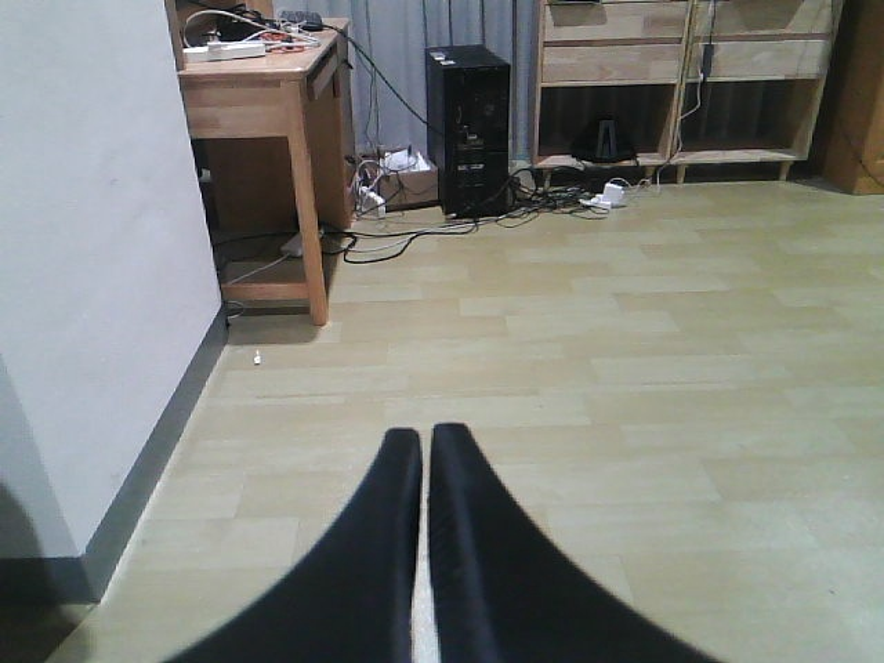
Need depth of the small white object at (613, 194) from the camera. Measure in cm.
282.0 centimetres

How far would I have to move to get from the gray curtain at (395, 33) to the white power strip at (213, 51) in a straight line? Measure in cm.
142.6 centimetres

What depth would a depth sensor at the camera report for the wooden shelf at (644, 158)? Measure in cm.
303.2 centimetres

